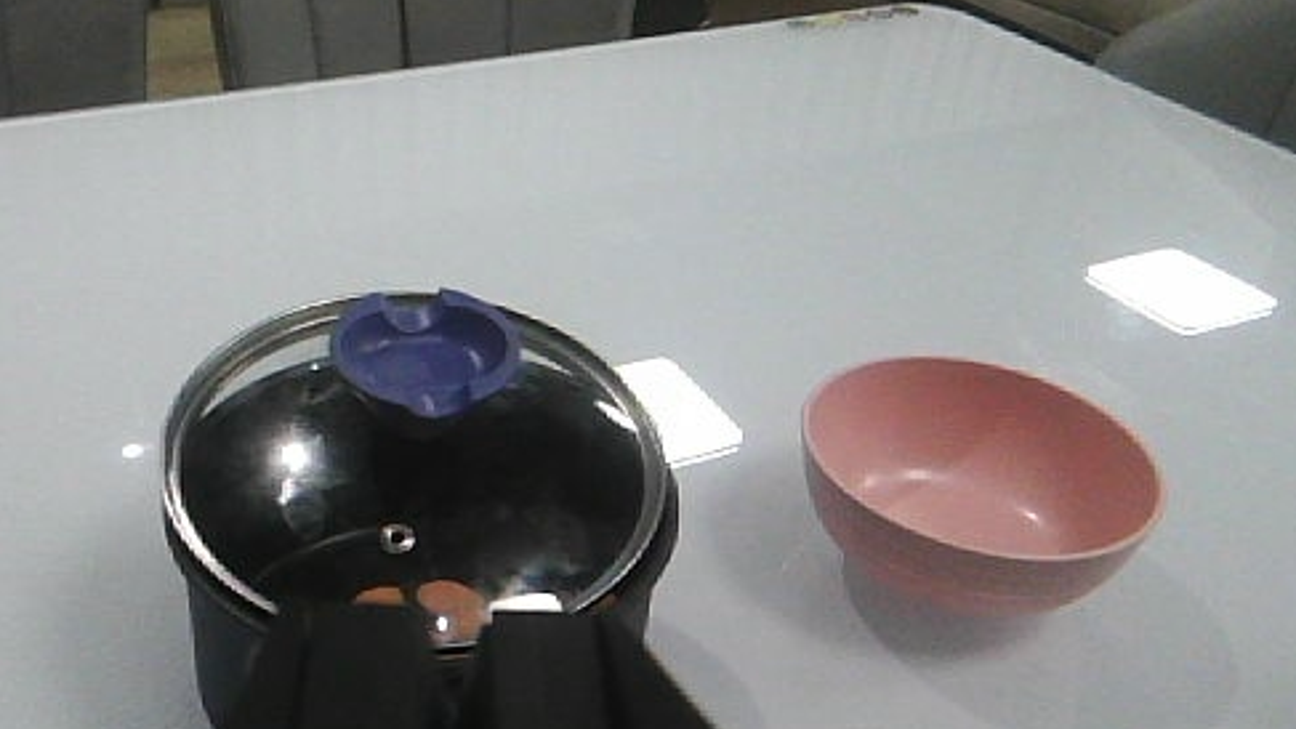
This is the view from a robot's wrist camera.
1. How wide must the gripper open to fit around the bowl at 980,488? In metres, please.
The bowl at 980,488: about 0.133m.
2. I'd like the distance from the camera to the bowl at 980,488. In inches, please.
About 21.8in from the camera.
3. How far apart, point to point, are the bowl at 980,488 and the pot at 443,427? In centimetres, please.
Estimated: 27.0cm.
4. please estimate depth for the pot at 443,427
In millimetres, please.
It's about 408mm away.
